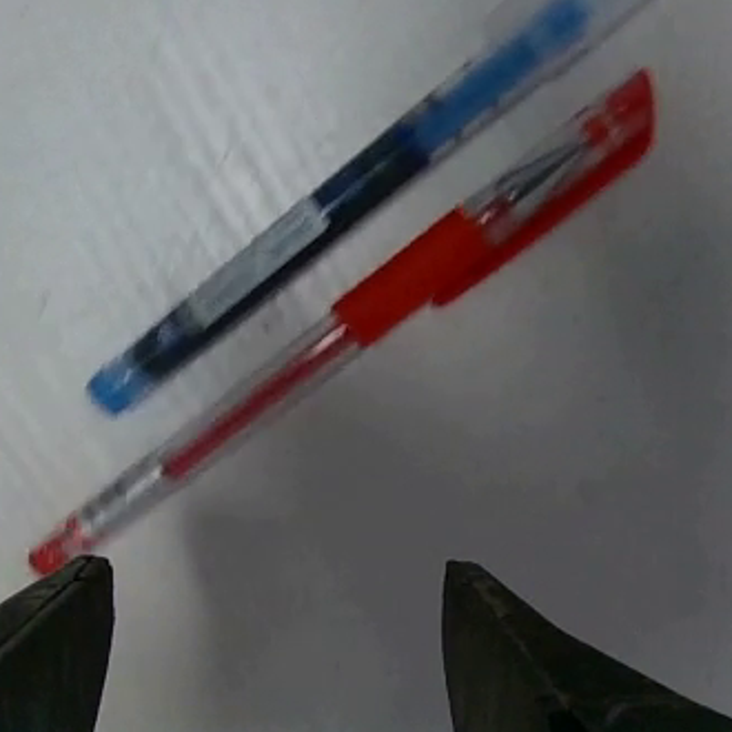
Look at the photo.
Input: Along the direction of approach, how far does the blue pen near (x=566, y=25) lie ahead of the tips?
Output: ~7.3 centimeters
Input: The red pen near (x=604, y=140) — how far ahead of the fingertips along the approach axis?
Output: ~6.1 centimeters
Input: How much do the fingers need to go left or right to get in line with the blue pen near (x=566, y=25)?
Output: right: 5.0 centimeters
